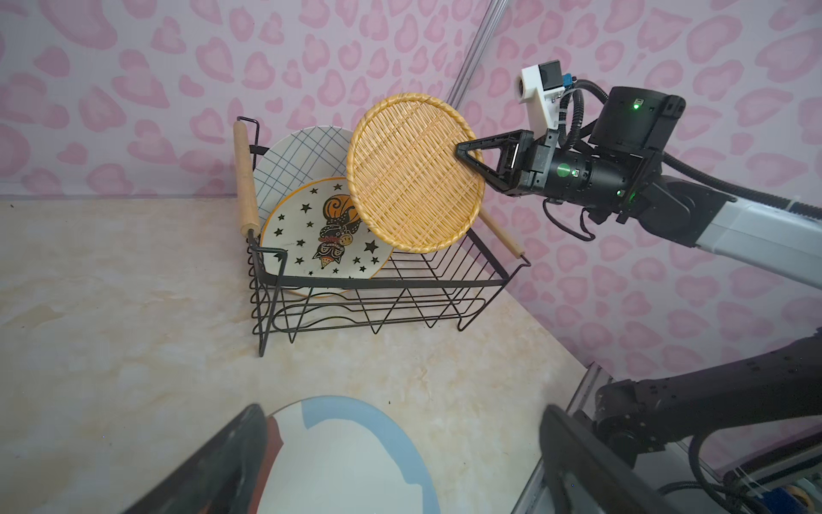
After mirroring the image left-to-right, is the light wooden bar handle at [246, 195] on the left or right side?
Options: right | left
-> right
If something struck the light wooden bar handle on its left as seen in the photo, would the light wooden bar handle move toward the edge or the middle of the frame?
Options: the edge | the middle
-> the middle
